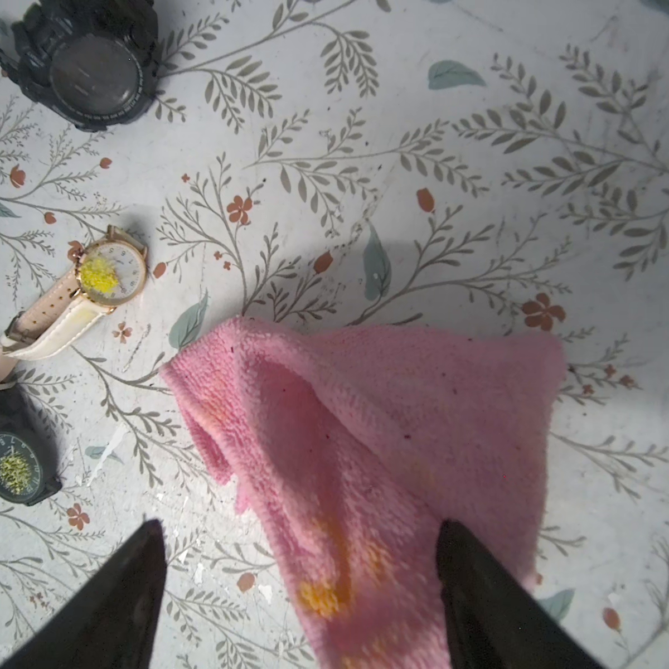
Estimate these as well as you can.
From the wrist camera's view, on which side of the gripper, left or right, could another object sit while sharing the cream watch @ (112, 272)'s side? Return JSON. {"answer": "left"}
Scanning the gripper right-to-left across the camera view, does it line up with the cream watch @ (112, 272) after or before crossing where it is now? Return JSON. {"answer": "after"}
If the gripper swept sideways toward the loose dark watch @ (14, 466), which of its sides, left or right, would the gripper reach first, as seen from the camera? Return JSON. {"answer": "right"}
